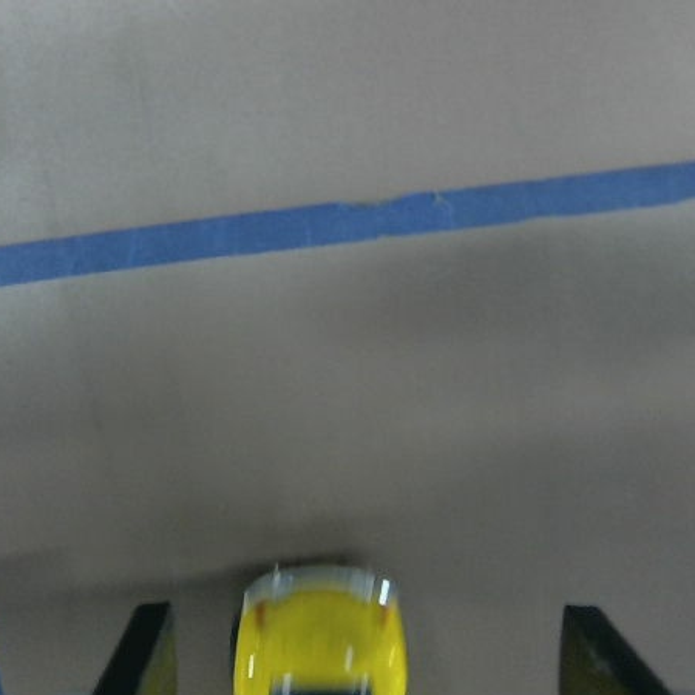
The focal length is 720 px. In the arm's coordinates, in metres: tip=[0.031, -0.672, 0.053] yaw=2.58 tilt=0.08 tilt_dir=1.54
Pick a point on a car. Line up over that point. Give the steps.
Car: pixel (322, 661)
Where the gripper would land: (342, 534)
Offset right in the picture: about -0.008 m
Offset up in the picture: about -0.017 m
Picture right, in the arm's axes = (cos(yaw), sin(yaw)) = (cos(2.58), sin(2.58)) = (-0.846, 0.533)
Picture up, in the arm's axes = (-sin(yaw), cos(yaw)) = (-0.533, -0.846)
Move = offset right * picture right + offset up * picture up = -0.008 * (-0.846, 0.533) + (-0.017) * (-0.533, -0.846) = (0.016, 0.010) m
Goal = tip + move = (0.031, -0.672) + (0.016, 0.010) = (0.047, -0.662) m
Distance to move = sqrt(0.016^2 + 0.010^2) = 0.019 m
Lined up before the move (within 0.02 m)? 0.019 < 0.02, so yes
